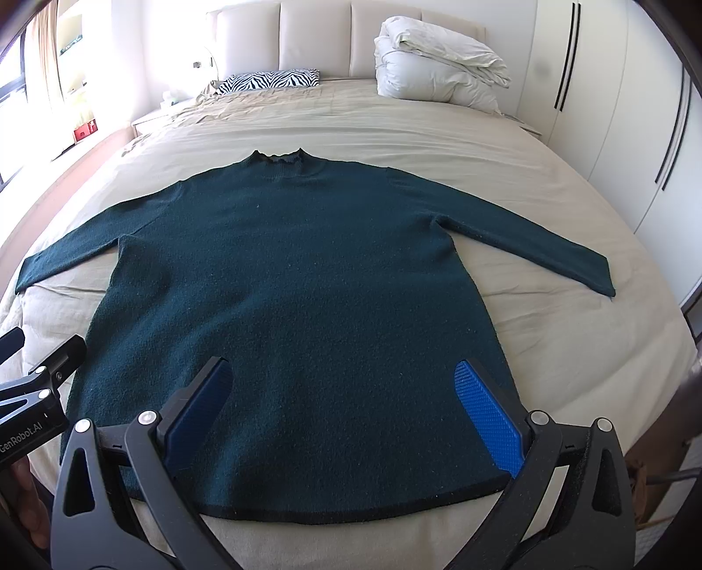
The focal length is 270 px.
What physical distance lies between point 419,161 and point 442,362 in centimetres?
48.0

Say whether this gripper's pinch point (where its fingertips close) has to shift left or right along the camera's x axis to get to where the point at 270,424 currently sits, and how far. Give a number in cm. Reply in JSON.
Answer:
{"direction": "left", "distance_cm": 6.0}

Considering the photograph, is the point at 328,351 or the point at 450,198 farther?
the point at 450,198

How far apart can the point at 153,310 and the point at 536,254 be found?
537 mm

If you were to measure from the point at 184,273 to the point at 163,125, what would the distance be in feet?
3.386

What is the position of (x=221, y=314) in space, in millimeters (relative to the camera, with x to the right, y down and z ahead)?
(-127, 34, 254)

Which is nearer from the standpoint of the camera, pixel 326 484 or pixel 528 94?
pixel 326 484

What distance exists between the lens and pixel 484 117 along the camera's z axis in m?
0.977

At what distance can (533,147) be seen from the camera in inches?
30.92

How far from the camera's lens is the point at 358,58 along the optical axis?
1330 mm

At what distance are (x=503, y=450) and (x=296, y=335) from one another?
0.204 m

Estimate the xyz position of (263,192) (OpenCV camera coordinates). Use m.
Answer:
(-0.131, -0.141, 0.401)

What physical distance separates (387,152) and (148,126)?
1874 millimetres

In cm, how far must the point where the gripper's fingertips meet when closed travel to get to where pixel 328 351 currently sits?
10.9

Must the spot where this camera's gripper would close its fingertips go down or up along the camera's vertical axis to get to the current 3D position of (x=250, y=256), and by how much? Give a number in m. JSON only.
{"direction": "up", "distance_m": 0.066}

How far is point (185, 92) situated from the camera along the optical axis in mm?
1470

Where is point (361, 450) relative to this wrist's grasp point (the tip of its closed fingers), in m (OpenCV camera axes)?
(0.011, 0.093, 0.048)

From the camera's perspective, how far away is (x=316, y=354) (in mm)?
232

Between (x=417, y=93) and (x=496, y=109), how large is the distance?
57.9 centimetres

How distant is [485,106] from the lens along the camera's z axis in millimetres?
1043

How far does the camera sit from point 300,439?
0.591 ft

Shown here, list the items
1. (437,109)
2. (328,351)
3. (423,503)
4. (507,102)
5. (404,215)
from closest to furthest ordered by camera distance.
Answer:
1. (423,503)
2. (328,351)
3. (404,215)
4. (437,109)
5. (507,102)

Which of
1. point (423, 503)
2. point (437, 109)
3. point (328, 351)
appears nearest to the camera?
point (423, 503)

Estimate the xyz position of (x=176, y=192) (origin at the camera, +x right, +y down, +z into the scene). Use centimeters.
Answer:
(-30.9, -16.3, 40.7)

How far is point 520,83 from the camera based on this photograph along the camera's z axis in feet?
4.841

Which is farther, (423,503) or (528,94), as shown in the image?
(528,94)

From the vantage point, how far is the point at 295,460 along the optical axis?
0.555 feet
